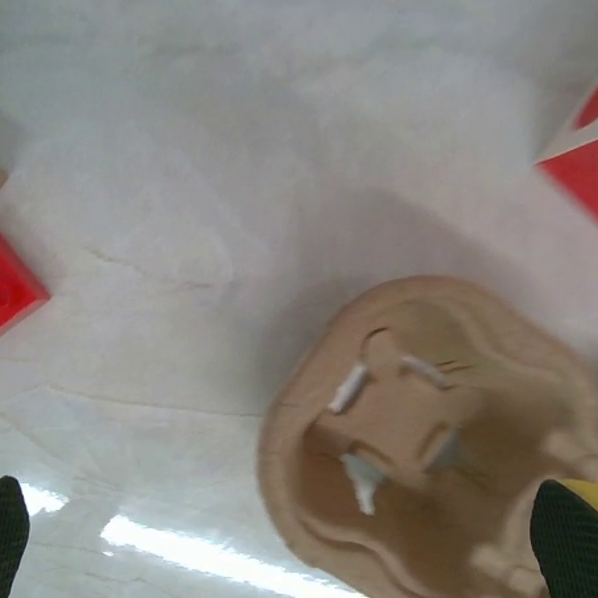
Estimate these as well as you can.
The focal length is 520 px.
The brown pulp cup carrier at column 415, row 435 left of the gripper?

no

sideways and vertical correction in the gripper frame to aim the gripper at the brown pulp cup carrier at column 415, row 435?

right: 5.8 centimeters; down: 6.7 centimeters

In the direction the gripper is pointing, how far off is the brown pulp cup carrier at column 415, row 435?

10.1 centimeters

